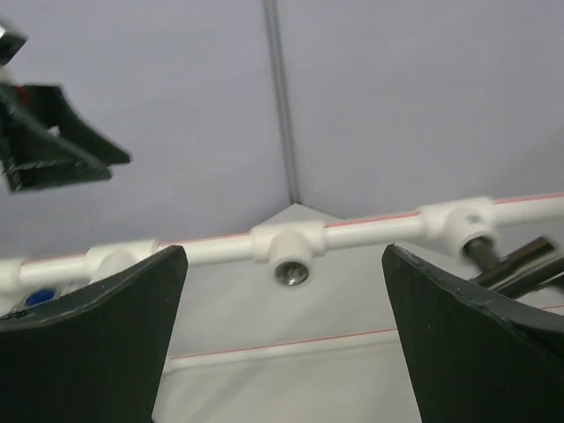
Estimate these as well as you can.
Operator: is the surface at (27, 255) behind the surface at (486, 286) depth-wise
Robot: Yes
Operator: How far is the surface at (3, 137) from where the picture was taken? No need to be exact. Tell me briefly.
Robot: Maybe 32 cm.
Operator: Where along the depth axis is the surface at (240, 327), counting from the camera? No need to be exact. Tell me briefly.
Robot: It's 74 cm away.
